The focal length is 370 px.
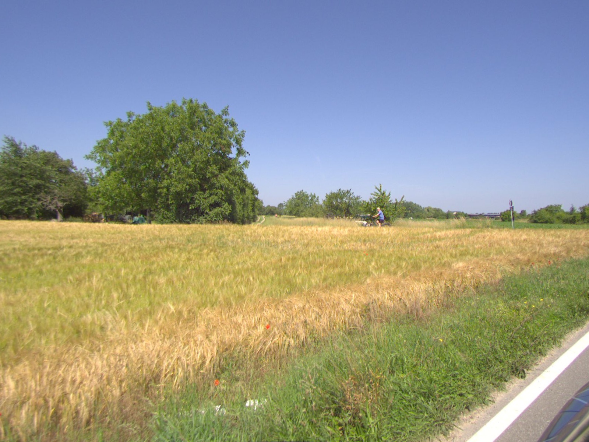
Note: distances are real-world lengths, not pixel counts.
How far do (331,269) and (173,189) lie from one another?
19.7 m

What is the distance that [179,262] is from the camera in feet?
38.0

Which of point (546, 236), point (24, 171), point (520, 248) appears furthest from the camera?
point (24, 171)

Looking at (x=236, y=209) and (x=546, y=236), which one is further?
(x=236, y=209)

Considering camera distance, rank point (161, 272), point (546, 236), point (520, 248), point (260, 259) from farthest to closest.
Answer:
point (546, 236) > point (520, 248) > point (260, 259) > point (161, 272)

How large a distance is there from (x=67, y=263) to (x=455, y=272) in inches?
407

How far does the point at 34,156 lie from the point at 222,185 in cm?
2513

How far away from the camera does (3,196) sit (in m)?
36.6

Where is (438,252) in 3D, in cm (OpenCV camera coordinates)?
(496, 106, 1267)

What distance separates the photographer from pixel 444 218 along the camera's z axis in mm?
31197

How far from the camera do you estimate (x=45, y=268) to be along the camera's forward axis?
9696 millimetres

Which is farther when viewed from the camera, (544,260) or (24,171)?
(24,171)

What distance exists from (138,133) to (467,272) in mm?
25217

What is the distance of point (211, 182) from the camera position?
1113 inches

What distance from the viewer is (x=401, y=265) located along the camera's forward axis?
379 inches

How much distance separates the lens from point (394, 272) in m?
8.03

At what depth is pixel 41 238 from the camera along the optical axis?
18645 millimetres

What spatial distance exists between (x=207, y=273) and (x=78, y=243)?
32.9 feet

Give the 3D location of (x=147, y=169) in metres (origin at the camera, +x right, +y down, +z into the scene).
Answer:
(-11.76, -3.92, 29.03)

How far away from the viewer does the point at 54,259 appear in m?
11.3

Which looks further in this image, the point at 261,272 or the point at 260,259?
the point at 260,259

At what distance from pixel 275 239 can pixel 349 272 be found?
27.5 ft

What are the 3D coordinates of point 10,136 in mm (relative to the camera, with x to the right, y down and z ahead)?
(-29890, -8512, 37956)
